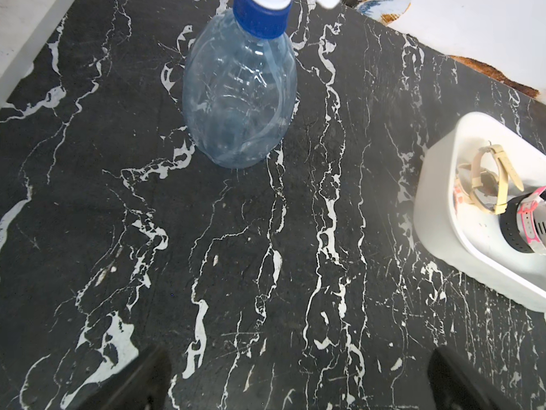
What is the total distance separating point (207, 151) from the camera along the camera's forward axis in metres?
0.236

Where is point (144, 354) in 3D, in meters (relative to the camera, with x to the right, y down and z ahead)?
(-0.041, 0.046, 0.095)

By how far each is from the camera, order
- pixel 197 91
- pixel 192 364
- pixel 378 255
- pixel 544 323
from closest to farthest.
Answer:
1. pixel 197 91
2. pixel 192 364
3. pixel 378 255
4. pixel 544 323

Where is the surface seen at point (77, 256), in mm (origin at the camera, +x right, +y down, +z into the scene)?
(-141, 35, 216)

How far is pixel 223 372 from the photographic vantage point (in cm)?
21.8

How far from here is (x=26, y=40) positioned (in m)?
0.235

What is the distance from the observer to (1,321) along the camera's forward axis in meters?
0.197

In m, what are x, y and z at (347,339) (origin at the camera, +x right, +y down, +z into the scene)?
(0.070, 0.116, 0.248)

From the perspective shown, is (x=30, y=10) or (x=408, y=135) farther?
(x=408, y=135)

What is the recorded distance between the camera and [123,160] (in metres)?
0.242

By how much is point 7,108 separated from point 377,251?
13.20 inches

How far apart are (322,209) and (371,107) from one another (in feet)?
0.483

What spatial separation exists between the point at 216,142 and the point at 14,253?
15.4cm

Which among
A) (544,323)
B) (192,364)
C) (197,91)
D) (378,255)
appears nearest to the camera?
(197,91)

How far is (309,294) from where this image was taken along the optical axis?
250 millimetres

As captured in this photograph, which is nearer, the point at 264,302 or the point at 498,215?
the point at 264,302

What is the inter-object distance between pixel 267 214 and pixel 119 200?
0.120 metres

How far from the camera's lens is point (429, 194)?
0.279 meters

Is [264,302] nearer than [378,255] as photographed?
Yes

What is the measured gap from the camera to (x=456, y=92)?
0.380 m

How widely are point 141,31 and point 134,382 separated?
292 millimetres

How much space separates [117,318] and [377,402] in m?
0.225

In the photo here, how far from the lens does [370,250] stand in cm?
27.8
